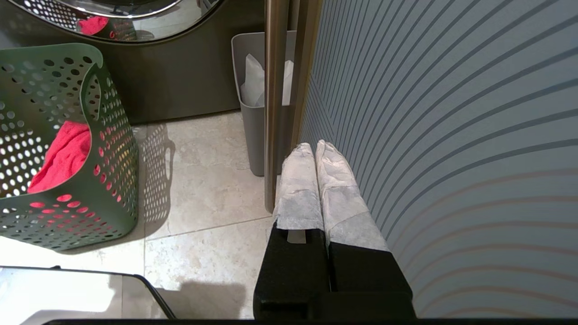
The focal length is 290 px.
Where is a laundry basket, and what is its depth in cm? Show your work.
Pixel: (57, 86)
Endpoints: (69, 44), (69, 248)
Size in pixels = 248 − 44 = 204 px
Real size ≈ 46.2 cm
Distance = focal length × real size ÷ size in pixels = 290 × 46.2 ÷ 204 = 65.7 cm
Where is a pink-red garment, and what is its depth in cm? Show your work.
Pixel: (93, 25)
Endpoints: (81, 29), (108, 21)
Size in pixels = √((108 − 81)² + (29 − 21)²) = 28 px
Real size ≈ 6.2 cm
Distance = focal length × real size ÷ size in pixels = 290 × 6.2 ÷ 28 = 64.2 cm
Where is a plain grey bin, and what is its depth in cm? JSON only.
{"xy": [247, 43], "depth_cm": 72.9}
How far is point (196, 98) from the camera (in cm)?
86.6
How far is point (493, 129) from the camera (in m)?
0.164
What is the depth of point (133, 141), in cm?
78.7
